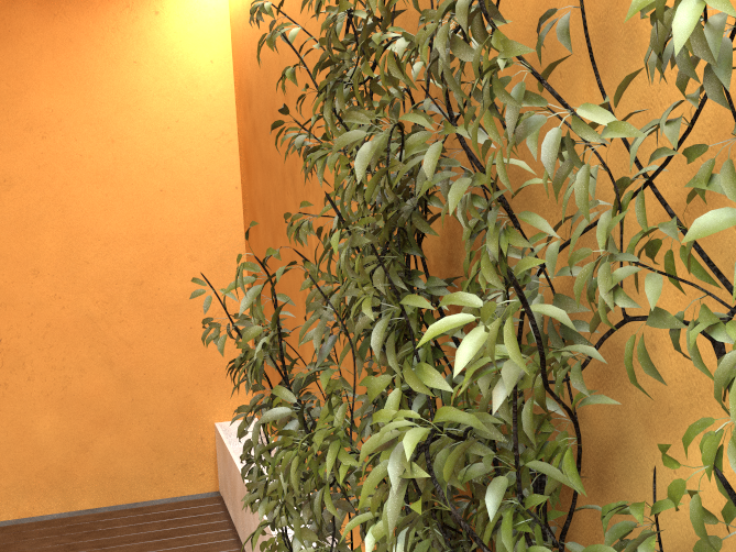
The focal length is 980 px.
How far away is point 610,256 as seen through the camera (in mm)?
1282

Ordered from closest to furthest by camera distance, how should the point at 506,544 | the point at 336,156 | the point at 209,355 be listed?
the point at 506,544, the point at 336,156, the point at 209,355

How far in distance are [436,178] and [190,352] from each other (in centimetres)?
418

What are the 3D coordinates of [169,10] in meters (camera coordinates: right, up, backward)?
(-1.11, 1.49, -5.35)

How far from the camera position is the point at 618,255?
127 centimetres

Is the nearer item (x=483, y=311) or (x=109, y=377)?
(x=483, y=311)

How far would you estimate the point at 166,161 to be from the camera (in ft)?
17.8

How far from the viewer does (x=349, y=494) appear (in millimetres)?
2611

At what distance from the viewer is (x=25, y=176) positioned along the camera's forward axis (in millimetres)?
5226

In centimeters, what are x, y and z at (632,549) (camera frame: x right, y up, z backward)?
(30, -31, -116)

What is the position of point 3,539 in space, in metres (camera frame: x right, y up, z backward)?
(-1.90, -1.37, -5.07)

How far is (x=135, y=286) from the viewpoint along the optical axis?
545 cm

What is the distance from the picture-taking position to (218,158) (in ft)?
18.1

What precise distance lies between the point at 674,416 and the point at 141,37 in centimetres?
443

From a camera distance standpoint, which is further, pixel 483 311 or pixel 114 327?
pixel 114 327

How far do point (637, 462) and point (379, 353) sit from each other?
519mm

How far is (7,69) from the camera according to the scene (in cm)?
514

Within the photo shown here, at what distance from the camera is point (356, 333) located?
1522 mm

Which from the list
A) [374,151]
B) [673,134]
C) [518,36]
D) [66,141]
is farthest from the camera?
[66,141]

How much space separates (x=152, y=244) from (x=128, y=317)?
431mm

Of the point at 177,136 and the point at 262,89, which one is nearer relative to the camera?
the point at 262,89

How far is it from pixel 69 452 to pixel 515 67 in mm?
4229

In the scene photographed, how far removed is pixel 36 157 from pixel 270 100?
155 cm
